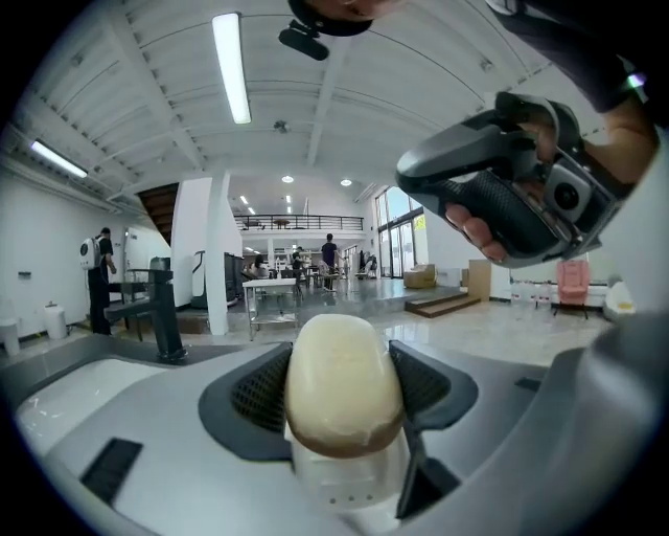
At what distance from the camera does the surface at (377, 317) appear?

Somewhere near 276 cm.

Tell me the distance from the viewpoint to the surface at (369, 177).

Roughly 277 cm from the viewpoint.

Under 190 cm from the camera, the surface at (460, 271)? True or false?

False

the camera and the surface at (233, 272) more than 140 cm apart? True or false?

True

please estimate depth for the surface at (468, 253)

That's 333 cm.

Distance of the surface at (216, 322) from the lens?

About 195 cm from the camera.

